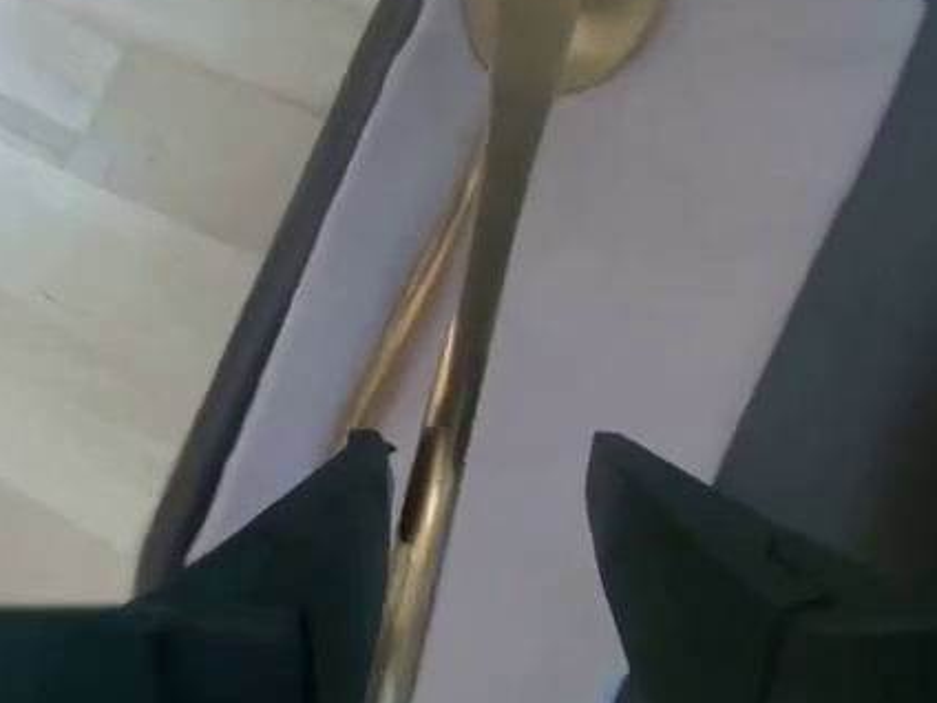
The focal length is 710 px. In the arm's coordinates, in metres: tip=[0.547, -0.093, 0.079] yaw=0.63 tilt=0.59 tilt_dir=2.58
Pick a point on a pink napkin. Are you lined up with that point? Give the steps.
Pink napkin: pixel (683, 233)
Spot straight below the gripper: (526, 488)
Error right in the picture ≈ 0.042 m
Error up in the picture ≈ 0.065 m
Picture right, in the arm's axes = (cos(yaw), sin(yaw)) = (cos(0.63), sin(0.63)) = (0.808, 0.589)
Picture up, in the arm's axes = (-sin(yaw), cos(yaw)) = (-0.589, 0.808)
Move = error right × picture right + error up × picture up = 0.042 × (0.808, 0.589) + 0.065 × (-0.589, 0.808) = (-0.004, 0.077) m
New position = tip + move = (0.547, -0.093) + (-0.004, 0.077) = (0.543, -0.016) m
Distance to move = √((-0.004)² + 0.077²) = 0.077 m
Lined up (within 0.02 m)? 0.077 ≥ 0.02, so no
